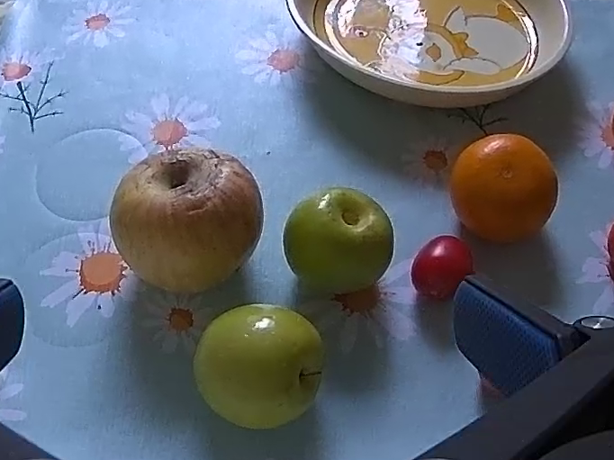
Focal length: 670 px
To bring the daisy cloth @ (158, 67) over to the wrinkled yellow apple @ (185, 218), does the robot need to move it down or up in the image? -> down
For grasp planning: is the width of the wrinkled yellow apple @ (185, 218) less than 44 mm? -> no
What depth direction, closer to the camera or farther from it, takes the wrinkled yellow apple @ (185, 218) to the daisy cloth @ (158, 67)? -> farther
